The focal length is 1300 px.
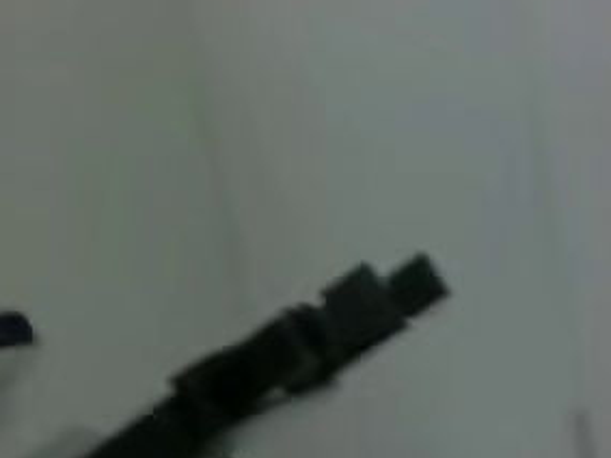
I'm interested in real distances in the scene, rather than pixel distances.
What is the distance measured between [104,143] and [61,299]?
0.110 metres

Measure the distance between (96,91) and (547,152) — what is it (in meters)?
0.392

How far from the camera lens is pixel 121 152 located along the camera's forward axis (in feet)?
2.903

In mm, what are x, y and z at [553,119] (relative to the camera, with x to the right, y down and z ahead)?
(106, -47, 559)

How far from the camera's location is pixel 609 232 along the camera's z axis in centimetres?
54.3

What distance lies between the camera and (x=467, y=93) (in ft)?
2.060

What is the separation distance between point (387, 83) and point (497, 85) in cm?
11.0

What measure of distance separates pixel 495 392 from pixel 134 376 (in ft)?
1.086

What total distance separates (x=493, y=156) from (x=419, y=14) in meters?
0.087

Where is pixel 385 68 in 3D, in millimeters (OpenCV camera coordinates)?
(43, -86, 698)

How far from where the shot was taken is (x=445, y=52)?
636mm

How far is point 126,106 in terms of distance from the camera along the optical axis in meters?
0.880

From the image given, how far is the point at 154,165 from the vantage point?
0.894 meters

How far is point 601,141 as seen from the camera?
0.533m

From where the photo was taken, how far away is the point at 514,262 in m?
0.623

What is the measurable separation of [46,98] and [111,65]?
0.048 meters

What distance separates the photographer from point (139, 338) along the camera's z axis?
91.4cm

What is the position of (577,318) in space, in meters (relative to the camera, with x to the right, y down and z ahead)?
(0.121, 0.040, 0.580)
